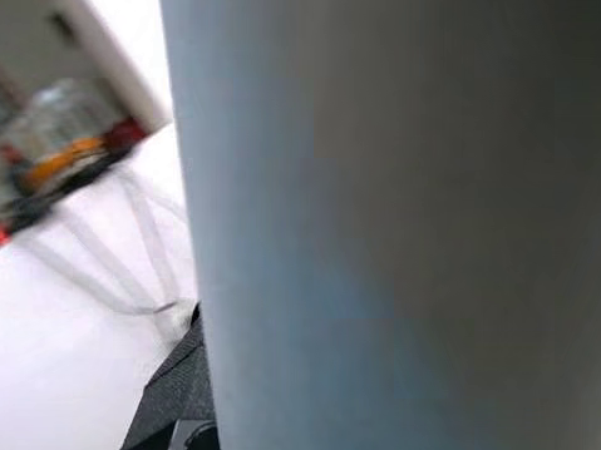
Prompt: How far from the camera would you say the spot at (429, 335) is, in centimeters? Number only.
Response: 5.1

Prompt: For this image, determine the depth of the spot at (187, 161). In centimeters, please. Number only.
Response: 5.8

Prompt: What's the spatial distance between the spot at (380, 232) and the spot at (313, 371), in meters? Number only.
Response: 0.018

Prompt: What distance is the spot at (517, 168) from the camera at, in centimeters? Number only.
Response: 4.5

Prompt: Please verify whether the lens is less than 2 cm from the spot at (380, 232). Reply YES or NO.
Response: NO

